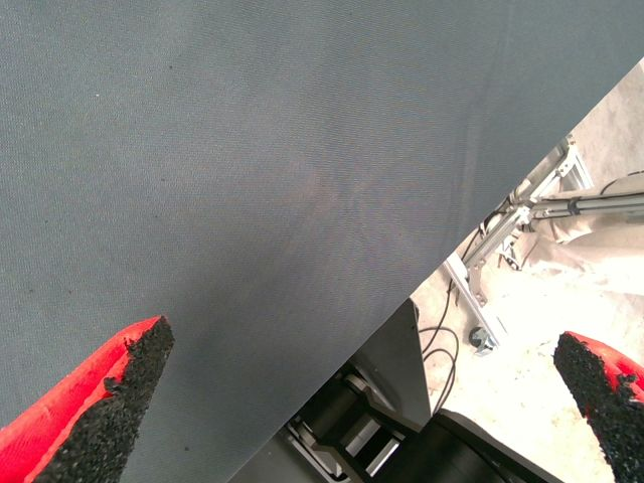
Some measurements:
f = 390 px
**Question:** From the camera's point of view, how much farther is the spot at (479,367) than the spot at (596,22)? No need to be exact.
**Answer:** 99 centimeters

